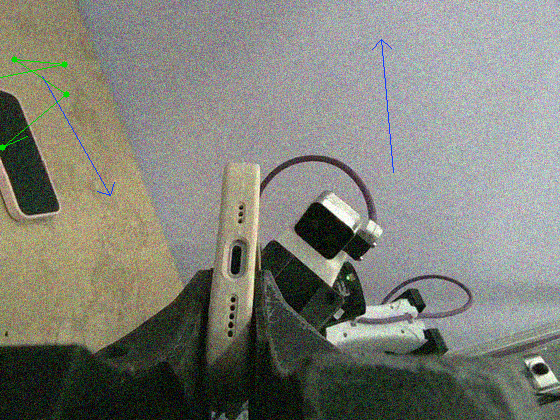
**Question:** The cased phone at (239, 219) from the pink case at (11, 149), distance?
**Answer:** It's about 38.6cm.

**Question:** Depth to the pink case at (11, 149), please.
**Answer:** Maybe 37.8cm.

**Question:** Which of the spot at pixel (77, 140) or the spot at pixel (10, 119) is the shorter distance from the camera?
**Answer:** It's the spot at pixel (10, 119).

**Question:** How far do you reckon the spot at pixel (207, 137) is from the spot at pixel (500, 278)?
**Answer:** Looks like 68.1cm.

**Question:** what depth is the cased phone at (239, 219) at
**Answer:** Roughly 11.3cm from the viewpoint.

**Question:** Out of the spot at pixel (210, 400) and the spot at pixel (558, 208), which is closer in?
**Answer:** the spot at pixel (210, 400)

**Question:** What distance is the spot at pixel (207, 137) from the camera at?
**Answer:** Around 78.5cm.

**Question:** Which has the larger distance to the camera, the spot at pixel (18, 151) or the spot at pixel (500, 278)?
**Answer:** My answer is the spot at pixel (500, 278).

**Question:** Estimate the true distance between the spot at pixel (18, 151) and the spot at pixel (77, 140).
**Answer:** Somewhere around 16.7cm.

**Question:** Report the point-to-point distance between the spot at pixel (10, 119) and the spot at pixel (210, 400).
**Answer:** Approximately 43.4cm.

